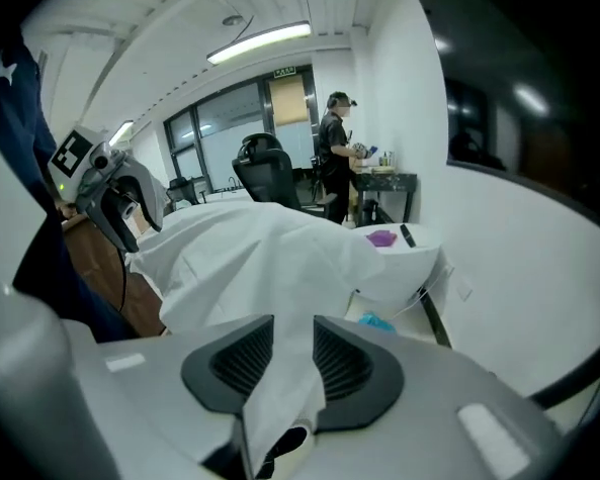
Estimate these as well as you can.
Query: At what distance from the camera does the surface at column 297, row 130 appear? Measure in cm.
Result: approximately 236 cm
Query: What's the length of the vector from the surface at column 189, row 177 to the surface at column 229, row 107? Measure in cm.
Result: approximately 189 cm
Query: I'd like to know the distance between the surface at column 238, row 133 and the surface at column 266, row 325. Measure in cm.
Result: approximately 342 cm
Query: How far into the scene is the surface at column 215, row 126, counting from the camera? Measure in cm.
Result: approximately 245 cm
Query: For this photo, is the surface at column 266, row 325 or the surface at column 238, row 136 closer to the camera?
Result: the surface at column 266, row 325
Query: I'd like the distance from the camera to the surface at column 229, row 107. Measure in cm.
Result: approximately 223 cm
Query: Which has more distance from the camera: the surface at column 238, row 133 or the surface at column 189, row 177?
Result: the surface at column 189, row 177
